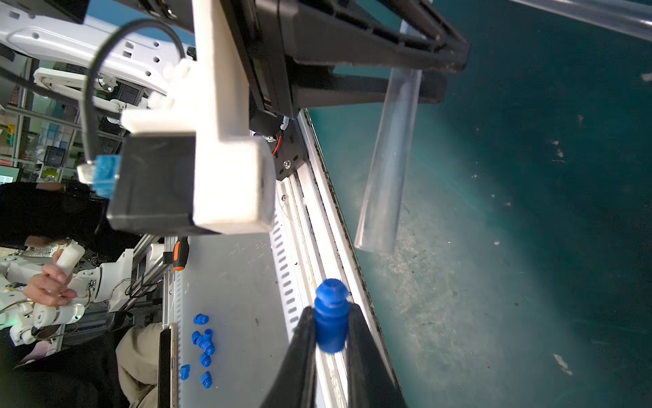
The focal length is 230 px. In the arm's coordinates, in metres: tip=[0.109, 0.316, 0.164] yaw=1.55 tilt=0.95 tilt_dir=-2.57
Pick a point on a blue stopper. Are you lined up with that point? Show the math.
Blue stopper: pixel (331, 303)
Going straight down, the gripper lands at: (429, 289)
Error right in the image ≈ 0.010 m (measured in the arm's xy plane; from this camera angle, the point appears left of the landing spot)
Error up in the image ≈ 0.008 m (measured in the arm's xy plane; from this camera angle, the point appears below the landing spot)
Image right, in the arm's axes = (cos(yaw), sin(yaw)) = (cos(1.55), sin(1.55)) = (0.021, 1.000)
Image up, in the arm's axes = (-sin(yaw), cos(yaw)) = (-1.000, 0.021)
Move = error right × image right + error up × image up = 0.010 × (0.021, 1.000) + 0.008 × (-1.000, 0.021) = (-0.008, 0.010) m
New position = tip + move = (0.109, 0.316) + (-0.008, 0.010) = (0.101, 0.326) m
Length of the move = √((-0.008)² + 0.010²) = 0.013 m
Lined up (within 0.02 m)? 0.013 < 0.02, so yes
